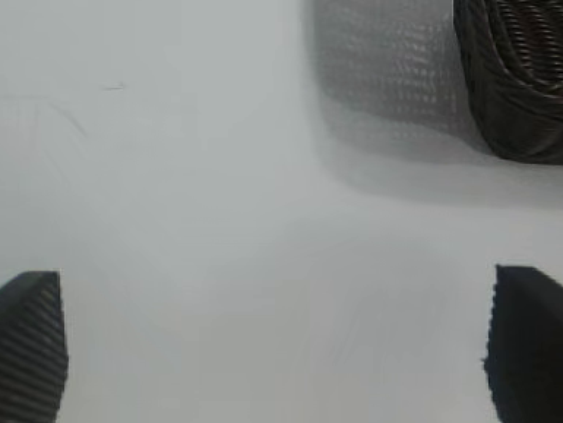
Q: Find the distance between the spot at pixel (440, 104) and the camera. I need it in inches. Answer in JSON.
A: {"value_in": 18.3}
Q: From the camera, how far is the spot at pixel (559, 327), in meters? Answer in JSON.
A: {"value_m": 0.105}
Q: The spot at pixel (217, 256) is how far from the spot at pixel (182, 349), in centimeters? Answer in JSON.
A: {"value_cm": 5.2}
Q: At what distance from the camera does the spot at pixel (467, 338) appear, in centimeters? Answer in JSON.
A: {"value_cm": 38.2}
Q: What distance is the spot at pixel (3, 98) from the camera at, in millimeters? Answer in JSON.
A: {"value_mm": 441}
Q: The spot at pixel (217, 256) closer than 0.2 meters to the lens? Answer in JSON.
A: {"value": false}
